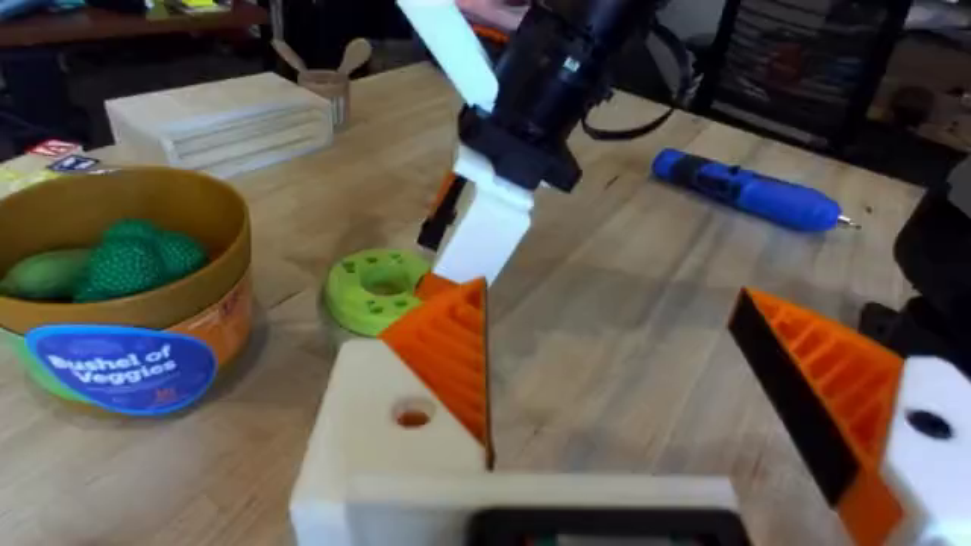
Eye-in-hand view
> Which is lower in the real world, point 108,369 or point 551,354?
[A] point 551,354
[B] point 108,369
A
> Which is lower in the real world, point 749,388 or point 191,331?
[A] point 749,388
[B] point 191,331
A
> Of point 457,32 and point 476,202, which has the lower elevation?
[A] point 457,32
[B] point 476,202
B
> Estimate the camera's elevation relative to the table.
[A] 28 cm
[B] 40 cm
A
